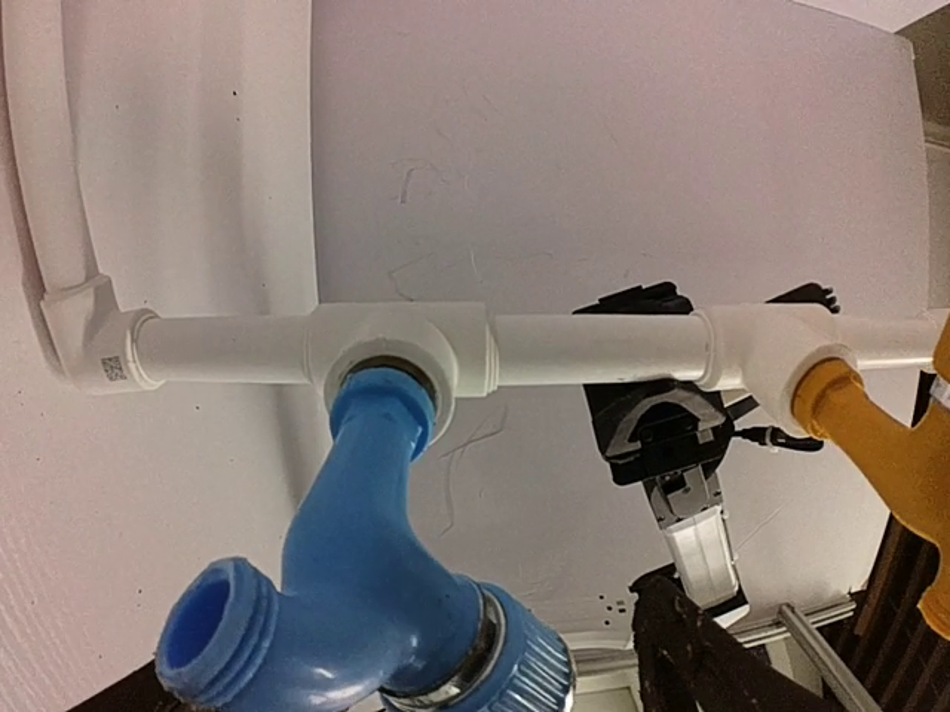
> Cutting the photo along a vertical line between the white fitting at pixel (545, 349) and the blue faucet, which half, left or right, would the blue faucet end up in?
Left
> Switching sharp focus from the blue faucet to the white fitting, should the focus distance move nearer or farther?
Farther
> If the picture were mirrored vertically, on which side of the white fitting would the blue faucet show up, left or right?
Left
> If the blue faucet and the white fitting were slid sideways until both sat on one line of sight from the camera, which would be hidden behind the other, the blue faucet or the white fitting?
The white fitting
